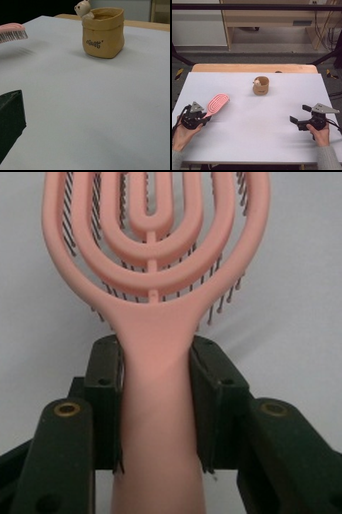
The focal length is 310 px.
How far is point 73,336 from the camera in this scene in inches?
5.94

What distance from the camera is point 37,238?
0.17 m

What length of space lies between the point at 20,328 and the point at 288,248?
152mm

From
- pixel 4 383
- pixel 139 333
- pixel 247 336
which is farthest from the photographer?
pixel 247 336

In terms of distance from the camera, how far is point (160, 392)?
0.286 feet

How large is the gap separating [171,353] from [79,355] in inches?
2.85

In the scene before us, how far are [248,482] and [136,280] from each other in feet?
0.20

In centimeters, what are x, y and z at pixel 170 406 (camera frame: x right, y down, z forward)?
(-0.1, 1.8, 8.7)

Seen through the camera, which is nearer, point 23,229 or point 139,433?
point 139,433

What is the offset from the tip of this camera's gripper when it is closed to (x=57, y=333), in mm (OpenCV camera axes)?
(-49, -12, 37)

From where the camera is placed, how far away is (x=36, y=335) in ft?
0.49

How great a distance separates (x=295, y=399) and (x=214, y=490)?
54 millimetres

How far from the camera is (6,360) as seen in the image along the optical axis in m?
0.14

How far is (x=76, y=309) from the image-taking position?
0.16 m

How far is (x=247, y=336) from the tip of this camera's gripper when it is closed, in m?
0.06

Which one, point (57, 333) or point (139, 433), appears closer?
point (139, 433)

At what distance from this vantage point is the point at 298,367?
0.15m

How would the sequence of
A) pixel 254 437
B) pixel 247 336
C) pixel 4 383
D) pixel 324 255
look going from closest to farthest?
pixel 254 437, pixel 4 383, pixel 247 336, pixel 324 255

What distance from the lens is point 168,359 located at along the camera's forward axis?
0.09 m

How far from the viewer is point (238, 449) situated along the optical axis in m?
0.08

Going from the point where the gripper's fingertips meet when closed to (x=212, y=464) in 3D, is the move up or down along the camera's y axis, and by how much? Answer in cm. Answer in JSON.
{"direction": "down", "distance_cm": 2.3}

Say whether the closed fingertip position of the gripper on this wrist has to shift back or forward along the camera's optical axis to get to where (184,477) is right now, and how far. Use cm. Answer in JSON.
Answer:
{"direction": "back", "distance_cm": 3.5}

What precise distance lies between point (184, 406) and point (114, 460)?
0.03m

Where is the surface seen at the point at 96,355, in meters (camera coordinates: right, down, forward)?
(-0.022, 0.004, 0.088)

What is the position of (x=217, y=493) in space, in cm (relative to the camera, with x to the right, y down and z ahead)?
(1.8, 6.0, 12.8)

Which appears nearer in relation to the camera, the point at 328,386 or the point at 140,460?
the point at 140,460

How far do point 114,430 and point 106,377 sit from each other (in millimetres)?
13
